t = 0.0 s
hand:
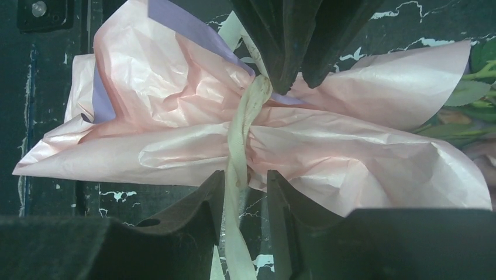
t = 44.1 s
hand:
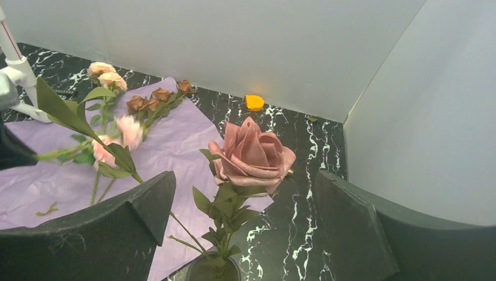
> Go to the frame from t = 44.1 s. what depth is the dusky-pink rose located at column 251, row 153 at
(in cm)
14.8 cm
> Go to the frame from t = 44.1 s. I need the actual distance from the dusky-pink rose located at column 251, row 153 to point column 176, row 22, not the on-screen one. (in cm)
66.7 cm
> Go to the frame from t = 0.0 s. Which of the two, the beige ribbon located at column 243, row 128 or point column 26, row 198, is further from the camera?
point column 26, row 198
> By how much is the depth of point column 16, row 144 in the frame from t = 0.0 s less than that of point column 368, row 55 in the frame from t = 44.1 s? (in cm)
37.7 cm
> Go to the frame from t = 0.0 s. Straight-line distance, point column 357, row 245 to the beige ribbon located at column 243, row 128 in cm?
14.0 cm
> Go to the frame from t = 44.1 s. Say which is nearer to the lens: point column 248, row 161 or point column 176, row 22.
point column 248, row 161
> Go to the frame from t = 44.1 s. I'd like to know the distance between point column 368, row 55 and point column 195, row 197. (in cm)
63.9 cm
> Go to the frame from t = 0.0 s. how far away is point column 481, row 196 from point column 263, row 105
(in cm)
13.4 cm
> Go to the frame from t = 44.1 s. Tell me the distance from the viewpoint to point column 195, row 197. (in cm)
23.6 cm
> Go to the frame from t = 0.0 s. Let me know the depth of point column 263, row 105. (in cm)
18.7 cm
